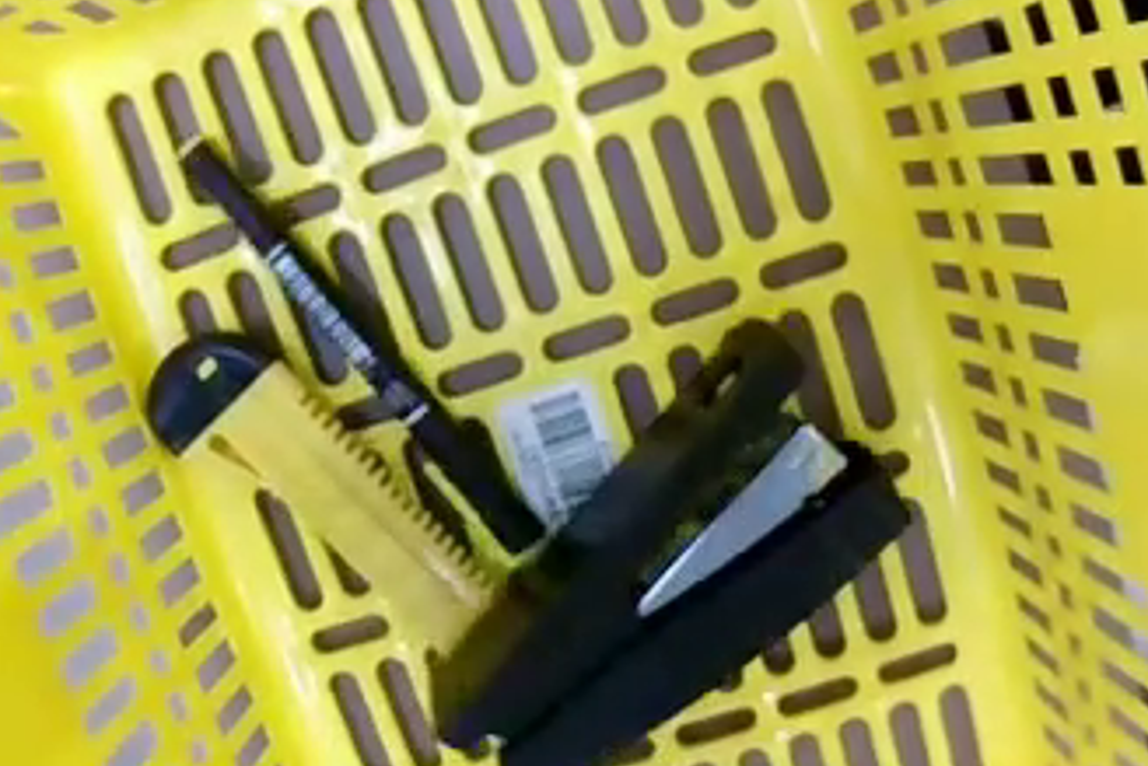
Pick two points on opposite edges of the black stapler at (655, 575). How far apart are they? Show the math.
Actual size: about 5.3 cm
Endpoints: (580, 508), (749, 660)
Apparent size = sqrt((749 - 580)^2 + (660 - 508)^2) = 227 px
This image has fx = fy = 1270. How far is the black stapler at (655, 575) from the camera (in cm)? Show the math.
Depth = focal length * actual size / apparent size = 1270 * 5.3 / 227 = 29.7 cm
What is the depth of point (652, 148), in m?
0.291
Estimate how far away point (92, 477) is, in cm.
28.7
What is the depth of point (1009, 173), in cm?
21.8
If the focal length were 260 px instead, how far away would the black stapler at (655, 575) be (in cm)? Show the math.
Depth = focal length * actual size / apparent size = 260 * 5.3 / 227 = 6.1 cm
